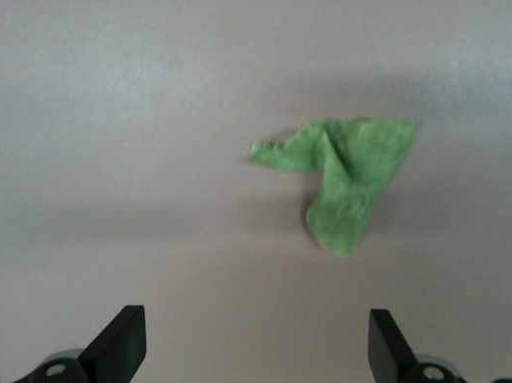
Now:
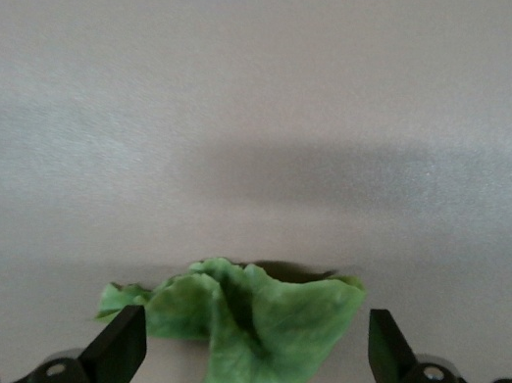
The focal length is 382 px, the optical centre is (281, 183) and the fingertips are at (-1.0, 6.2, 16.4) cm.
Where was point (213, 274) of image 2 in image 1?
[320, 127]
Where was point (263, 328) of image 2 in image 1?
[354, 155]
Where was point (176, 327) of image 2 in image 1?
[299, 163]
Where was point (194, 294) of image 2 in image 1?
[310, 140]
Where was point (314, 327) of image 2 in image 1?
[385, 151]
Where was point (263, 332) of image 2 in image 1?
[354, 157]
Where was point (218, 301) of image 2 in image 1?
[324, 142]
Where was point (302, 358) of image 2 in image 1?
[379, 172]
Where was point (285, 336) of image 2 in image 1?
[368, 159]
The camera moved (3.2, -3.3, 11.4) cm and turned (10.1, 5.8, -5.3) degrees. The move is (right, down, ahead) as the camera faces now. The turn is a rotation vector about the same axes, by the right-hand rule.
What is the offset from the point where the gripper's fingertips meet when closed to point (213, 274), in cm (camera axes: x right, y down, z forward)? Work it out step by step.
In image 1: (320, 127)
Lens distortion: small
Corrected for the turn = (320, 127) rotated by (-10.1, -5.8, 5.3) degrees = (283, 197)
Disparity in y = 197 - 274 = -77 px
Pixels from centre = 197 - 183 = 14 px
Depth = (focal length × move down - pixels from centre × move ahead) / disparity = (382 × (-3.3) - 14 × 11.4) / (-77) = (-1260.6 - 159.6) / (-77) = -1420.2 / (-77) = 18.4 cm
Right of the camera = (x - centre x) × depth / focal length = (213 - 281) × 18.4 / 382 = -3.3 cm
Down from the camera = (y - centre y) × depth / focal length = (274 - 183) × 18.4 / 382 = 4.4 cm
From the fingertips = (right, down, depth) - fingertips = (-3.3, 4.4, 18.4) - (-1.0, 6.2, 16.4) = (-2.3, -1.8, 2.0) cm
Between the fingers? no
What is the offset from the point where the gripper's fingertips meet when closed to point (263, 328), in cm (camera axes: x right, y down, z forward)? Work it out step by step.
In image 1: (354, 155)
Lens distortion: small
Corrected for the turn = (354, 155) rotated by (-10.1, -5.8, 5.3) degrees = (314, 227)
Disparity in y = 227 - 328 = -101 px
Pixels from centre = 227 - 183 = 44 px
Depth = (focal length × move down - pixels from centre × move ahead) / disparity = (382 × (-3.3) - 44 × 11.4) / (-101) = (-1260.6 - 501.6) / (-101) = -1762.2 / (-101) = 17.4 cm
Right of the camera = (x - centre x) × depth / focal length = (263 - 281) × 17.4 / 382 = -0.8 cm
Down from the camera = (y - centre y) × depth / focal length = (328 - 183) × 17.4 / 382 = 6.6 cm
From the fingertips = (right, down, depth) - fingertips = (-0.8, 6.6, 17.4) - (-1.0, 6.2, 16.4) = (0.2, 0.4, 1.0) cm
Between the fingers? maybe
